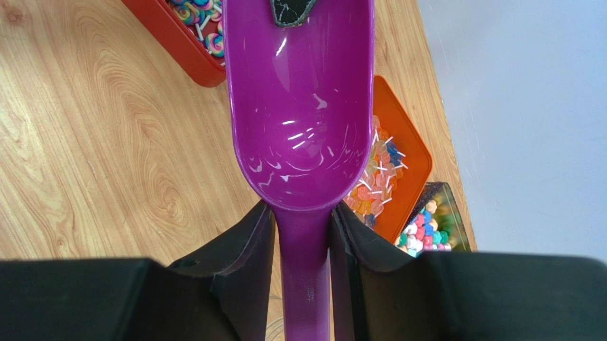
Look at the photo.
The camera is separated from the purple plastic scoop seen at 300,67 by 13 cm.
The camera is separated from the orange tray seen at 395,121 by 46 cm.
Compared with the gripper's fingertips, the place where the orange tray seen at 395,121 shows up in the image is higher.
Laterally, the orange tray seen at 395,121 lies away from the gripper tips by 15 cm right.
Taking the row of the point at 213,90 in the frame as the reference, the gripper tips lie below it.
